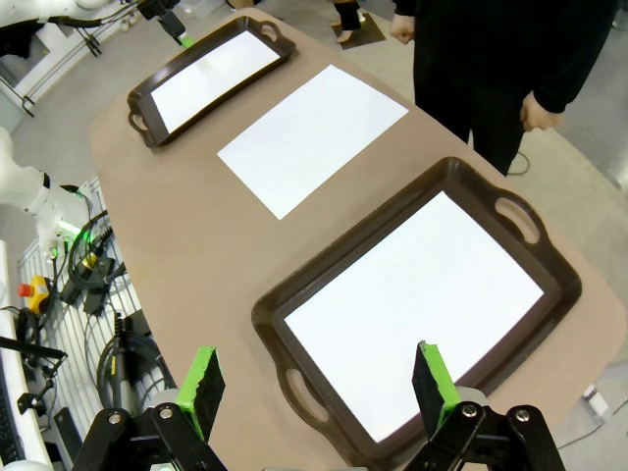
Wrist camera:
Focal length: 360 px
what is distance of point (36, 214) to the camera
It's about 722 mm away.
point (436, 338) or point (145, 130) nearer to camera
It's point (436, 338).
does point (589, 122) exceed 700 mm in distance from the camera
yes
